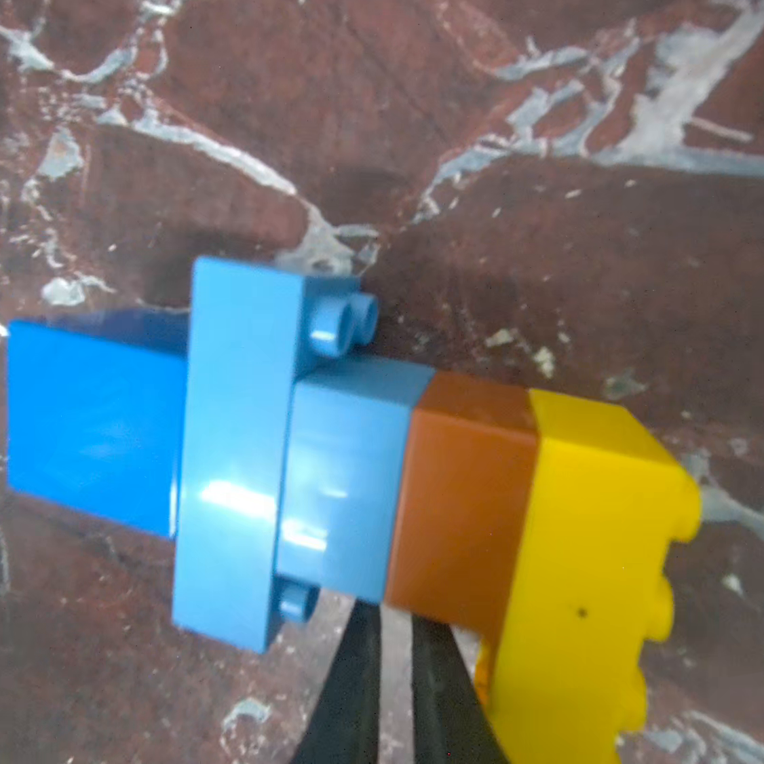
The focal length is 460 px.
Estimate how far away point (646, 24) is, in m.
0.083
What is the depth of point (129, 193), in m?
0.111
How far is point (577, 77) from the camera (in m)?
0.087
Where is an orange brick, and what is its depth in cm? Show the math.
Position in the image: (474, 440)
Endpoints: (400, 493), (523, 517)
Apparent span = √((523 − 400)² + (517 − 493)²) = 125 px
Real span ≈ 1.8 cm
Depth = focal length × real span / apparent span = 460 × 1.8 / 125 = 6.6 cm
